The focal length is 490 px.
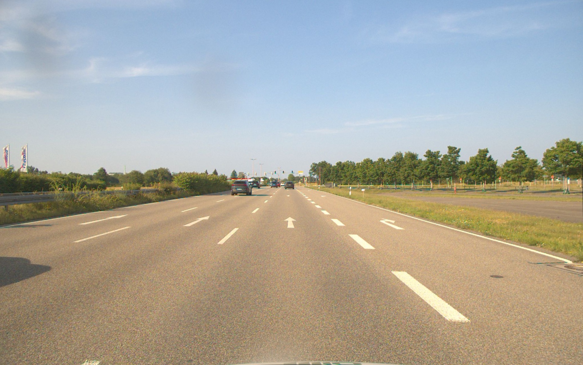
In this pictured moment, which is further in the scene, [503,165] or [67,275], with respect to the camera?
[503,165]

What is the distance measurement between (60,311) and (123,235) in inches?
321

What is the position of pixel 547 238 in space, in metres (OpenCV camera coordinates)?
(7.16, 1.61, 13.95)

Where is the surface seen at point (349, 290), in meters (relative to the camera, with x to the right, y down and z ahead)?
(0.76, 1.51, 7.03)

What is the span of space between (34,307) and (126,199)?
1033 inches

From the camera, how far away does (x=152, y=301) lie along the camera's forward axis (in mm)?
6301

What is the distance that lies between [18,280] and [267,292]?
12.9 feet

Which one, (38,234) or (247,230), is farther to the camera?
(247,230)

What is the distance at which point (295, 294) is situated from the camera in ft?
22.3

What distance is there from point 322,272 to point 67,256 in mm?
5223

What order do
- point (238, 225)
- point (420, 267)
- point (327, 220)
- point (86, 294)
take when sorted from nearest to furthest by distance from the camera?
point (86, 294)
point (420, 267)
point (238, 225)
point (327, 220)

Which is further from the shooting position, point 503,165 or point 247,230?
point 503,165

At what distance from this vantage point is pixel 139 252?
1045 cm

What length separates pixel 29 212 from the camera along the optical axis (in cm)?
1942

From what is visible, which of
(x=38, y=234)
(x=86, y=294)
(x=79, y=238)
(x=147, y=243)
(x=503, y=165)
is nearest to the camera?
(x=86, y=294)

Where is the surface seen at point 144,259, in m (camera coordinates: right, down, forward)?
(-2.94, 1.48, 9.51)

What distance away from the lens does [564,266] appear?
9230mm

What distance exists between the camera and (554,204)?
4523cm

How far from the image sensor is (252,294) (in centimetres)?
671

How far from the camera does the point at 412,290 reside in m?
7.09

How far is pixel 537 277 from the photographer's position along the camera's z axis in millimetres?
8159

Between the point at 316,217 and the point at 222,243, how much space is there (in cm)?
921

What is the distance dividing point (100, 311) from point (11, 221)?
1322 cm
